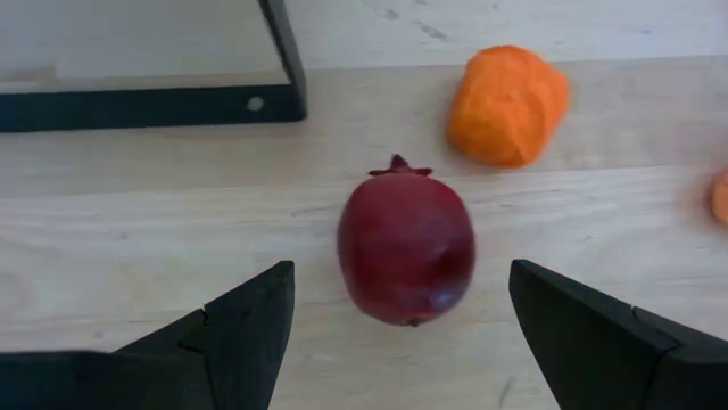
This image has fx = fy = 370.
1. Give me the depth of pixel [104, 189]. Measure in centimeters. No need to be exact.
14 cm.
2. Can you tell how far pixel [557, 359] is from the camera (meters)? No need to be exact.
0.08 m.
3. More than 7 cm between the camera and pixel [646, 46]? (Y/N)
Y.
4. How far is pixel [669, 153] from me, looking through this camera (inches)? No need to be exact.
6 in.
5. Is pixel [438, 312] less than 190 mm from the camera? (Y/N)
Y.
